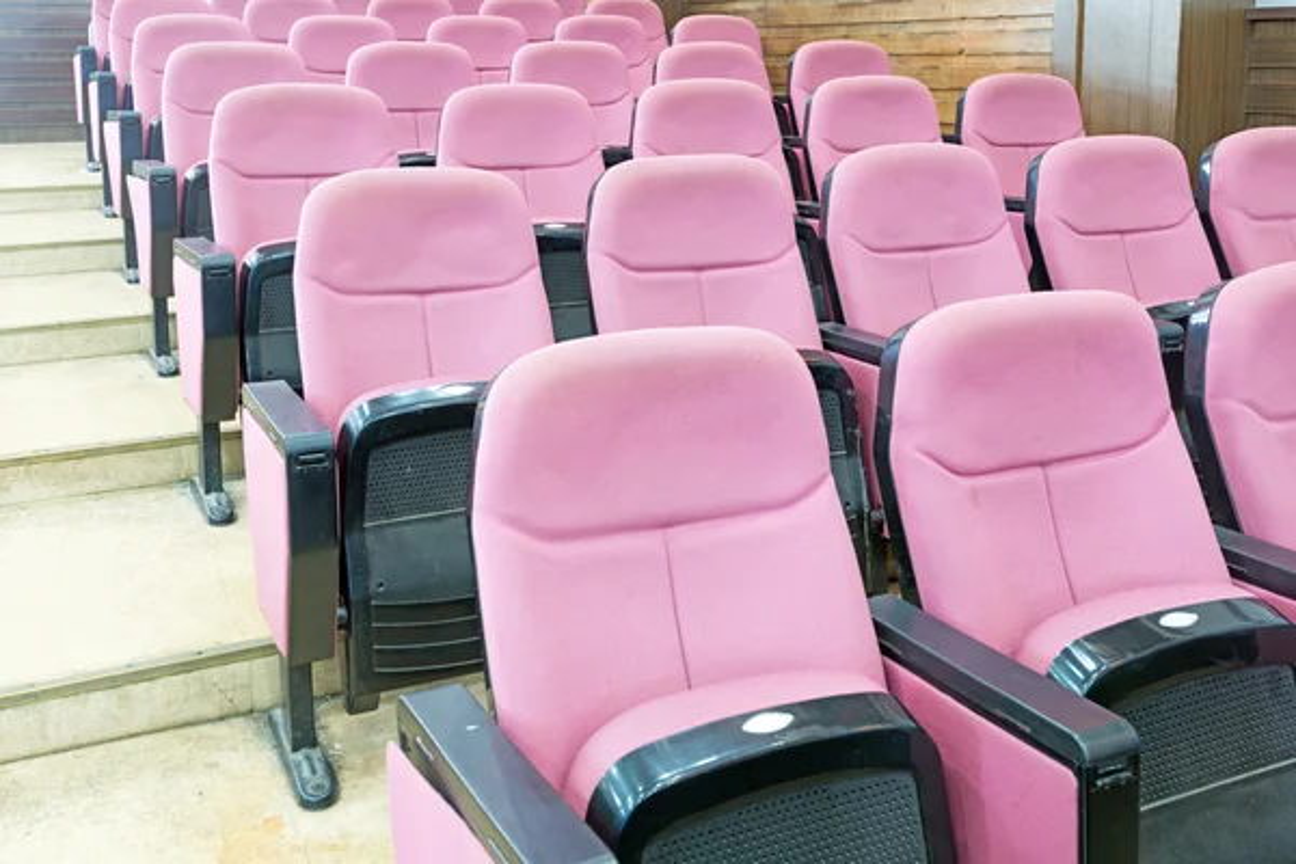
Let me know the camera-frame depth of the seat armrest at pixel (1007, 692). Close to 2.56 metres.
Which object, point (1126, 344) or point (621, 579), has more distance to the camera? Point (1126, 344) is farther.
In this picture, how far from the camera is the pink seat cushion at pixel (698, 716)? Somewhere near 2.54 metres.
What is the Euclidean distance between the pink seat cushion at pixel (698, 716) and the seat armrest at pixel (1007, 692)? Looks like 0.38 metres.
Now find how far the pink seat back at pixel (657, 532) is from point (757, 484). I'd say 0.16 metres.
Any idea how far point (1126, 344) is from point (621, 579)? It comes to 0.92 metres.
